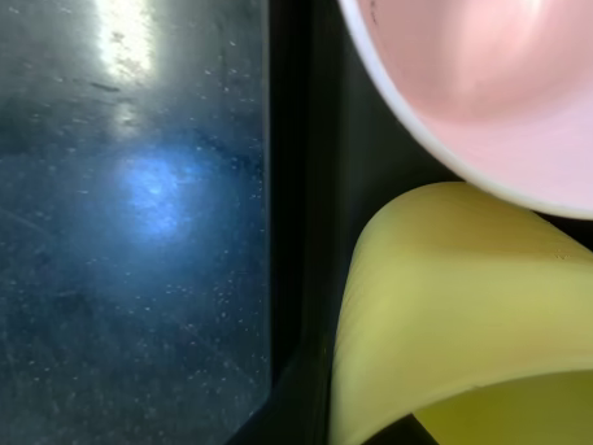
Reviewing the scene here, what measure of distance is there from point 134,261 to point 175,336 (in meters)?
0.03

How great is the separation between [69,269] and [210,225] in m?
0.06

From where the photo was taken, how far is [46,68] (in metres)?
0.13

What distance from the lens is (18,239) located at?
0.493ft

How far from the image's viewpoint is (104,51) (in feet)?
0.43

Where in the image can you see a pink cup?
[556,83]

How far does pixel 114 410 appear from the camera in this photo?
0.17 meters

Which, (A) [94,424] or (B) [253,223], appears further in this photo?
(A) [94,424]

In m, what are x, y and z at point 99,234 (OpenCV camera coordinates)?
(-0.069, 0.004, 0.149)

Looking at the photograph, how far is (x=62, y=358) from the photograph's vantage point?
0.544 feet

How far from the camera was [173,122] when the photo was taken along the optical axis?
13.7cm

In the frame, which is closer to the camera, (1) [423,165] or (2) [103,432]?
(1) [423,165]

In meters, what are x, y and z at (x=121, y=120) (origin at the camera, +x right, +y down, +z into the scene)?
(-0.056, -0.033, 0.137)

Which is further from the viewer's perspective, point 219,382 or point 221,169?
point 219,382

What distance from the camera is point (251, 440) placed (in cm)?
6.2

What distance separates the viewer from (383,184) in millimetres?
139

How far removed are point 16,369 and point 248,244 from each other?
107 millimetres

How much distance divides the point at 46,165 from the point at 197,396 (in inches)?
4.10
